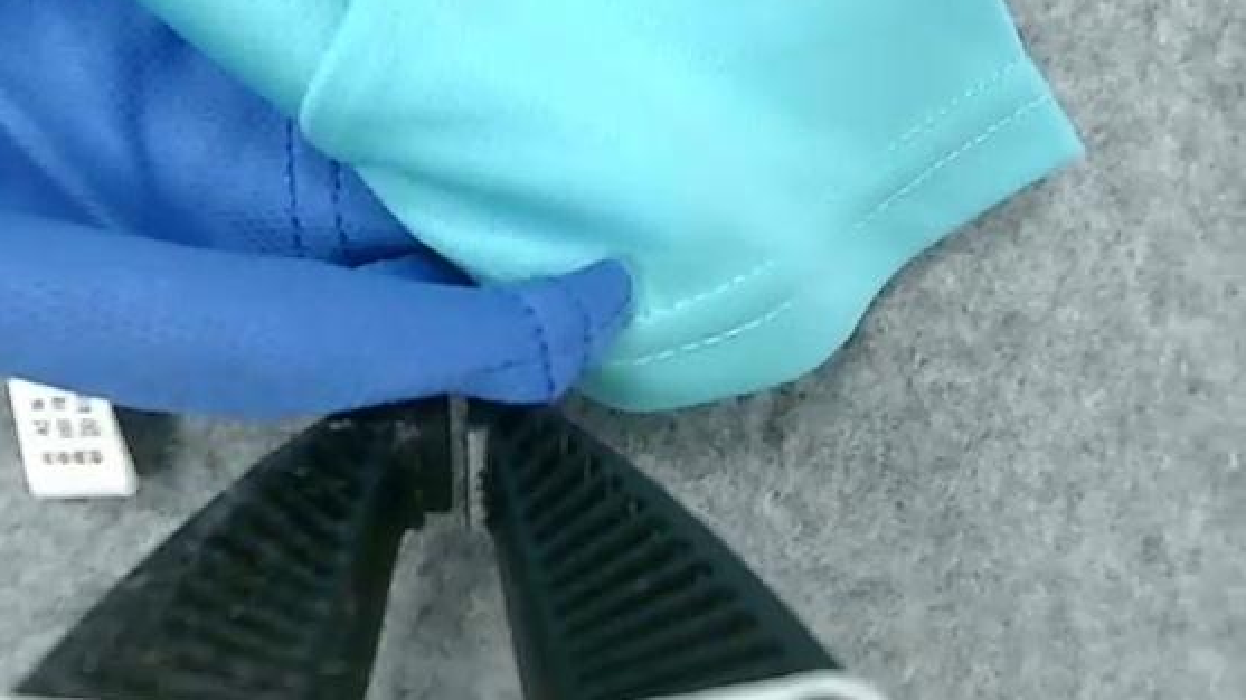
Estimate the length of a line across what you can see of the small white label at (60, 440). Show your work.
True span ≈ 1.2 cm
Edge pixels: (21, 448), (120, 428)
Apparent span = √((120 - 21)² + (448 - 428)²) = 101 px
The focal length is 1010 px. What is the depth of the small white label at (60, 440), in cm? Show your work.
Depth = focal length × true span / apparent span = 1010 × 1.2 / 101 = 12.0 cm
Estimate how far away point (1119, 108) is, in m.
0.165
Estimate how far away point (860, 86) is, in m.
0.141
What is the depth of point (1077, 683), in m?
0.157
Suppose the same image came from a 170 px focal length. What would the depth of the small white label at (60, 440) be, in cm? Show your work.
Depth = focal length × true span / apparent span = 170 × 1.2 / 101 = 2.0 cm
